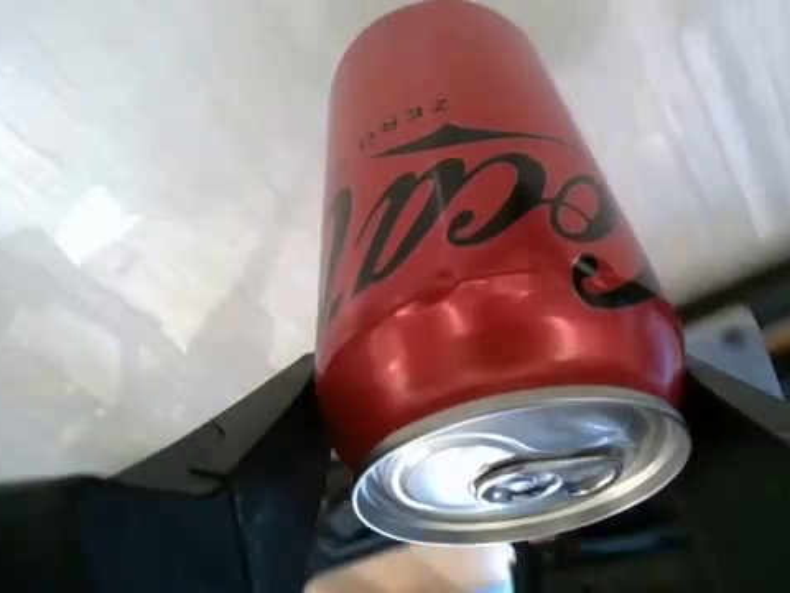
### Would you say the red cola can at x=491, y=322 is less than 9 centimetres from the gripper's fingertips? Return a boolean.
True

